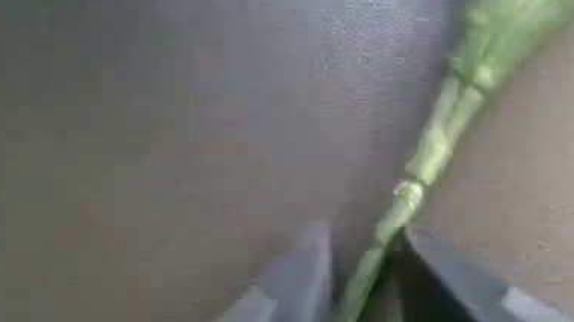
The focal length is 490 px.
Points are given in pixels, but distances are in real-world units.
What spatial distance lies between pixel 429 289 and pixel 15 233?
2.96 inches

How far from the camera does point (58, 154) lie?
0.335 ft

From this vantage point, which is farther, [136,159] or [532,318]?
[136,159]

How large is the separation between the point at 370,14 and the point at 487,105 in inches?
1.39

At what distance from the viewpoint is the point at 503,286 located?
7.3 centimetres

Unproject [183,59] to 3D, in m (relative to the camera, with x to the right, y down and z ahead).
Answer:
(-0.023, -0.023, 0.113)

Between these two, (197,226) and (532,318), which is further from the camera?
(197,226)

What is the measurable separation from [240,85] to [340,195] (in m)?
0.033

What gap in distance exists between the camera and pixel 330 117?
4.26 inches

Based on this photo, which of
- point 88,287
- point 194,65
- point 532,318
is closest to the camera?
point 532,318

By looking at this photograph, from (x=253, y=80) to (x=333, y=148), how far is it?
24 mm

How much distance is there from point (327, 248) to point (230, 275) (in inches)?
0.75

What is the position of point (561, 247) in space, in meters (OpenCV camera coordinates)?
(0.057, 0.018, 0.098)

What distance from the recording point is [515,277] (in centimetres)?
9.5

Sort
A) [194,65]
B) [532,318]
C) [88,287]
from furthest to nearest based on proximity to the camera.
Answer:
1. [194,65]
2. [88,287]
3. [532,318]

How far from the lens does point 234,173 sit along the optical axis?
0.336 ft

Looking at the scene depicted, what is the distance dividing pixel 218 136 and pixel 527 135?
0.226 ft

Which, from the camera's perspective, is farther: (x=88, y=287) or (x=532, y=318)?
(x=88, y=287)

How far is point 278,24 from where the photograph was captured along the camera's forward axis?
0.117 m

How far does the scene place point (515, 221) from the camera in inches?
3.93

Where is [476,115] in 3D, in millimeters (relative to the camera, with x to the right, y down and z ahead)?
(43, -10, 109)

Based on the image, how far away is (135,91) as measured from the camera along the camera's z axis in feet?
0.360

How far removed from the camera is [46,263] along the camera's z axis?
92 millimetres
